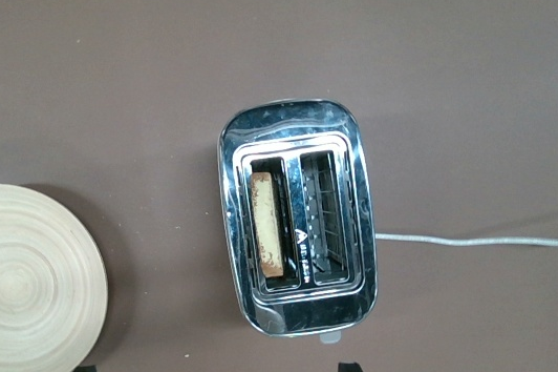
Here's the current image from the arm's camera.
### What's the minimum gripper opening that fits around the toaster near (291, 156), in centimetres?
roughly 15.4 centimetres

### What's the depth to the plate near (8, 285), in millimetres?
roughly 593 millimetres

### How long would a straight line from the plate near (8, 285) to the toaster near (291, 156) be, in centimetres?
roughly 46.1 centimetres

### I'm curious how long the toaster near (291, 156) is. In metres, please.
roughly 0.245 metres

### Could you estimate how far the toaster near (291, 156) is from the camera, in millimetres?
roughly 418 millimetres

